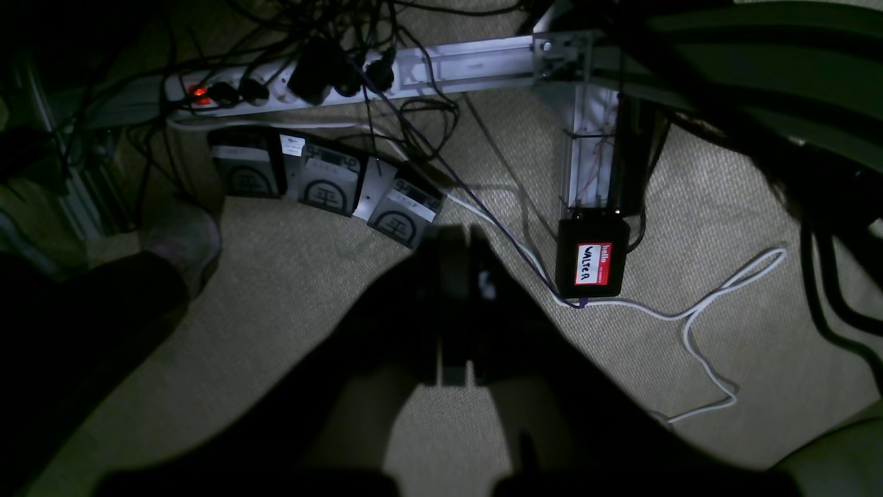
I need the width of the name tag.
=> 5.0 centimeters
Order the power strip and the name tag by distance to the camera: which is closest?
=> the power strip
